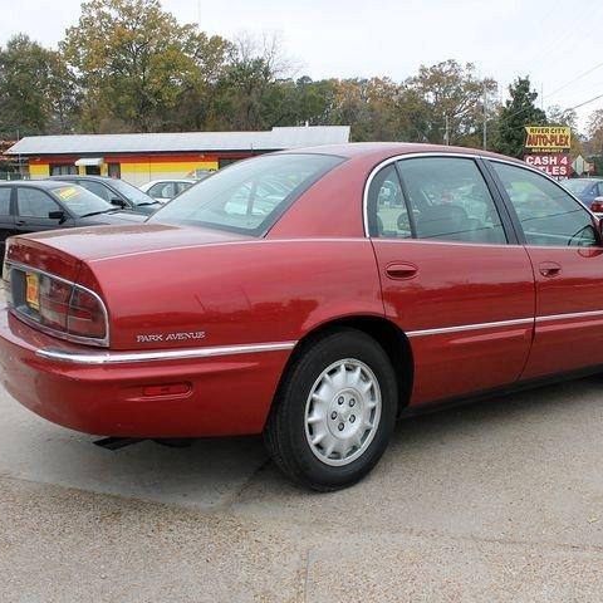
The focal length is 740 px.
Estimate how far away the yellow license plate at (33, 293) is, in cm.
336.7
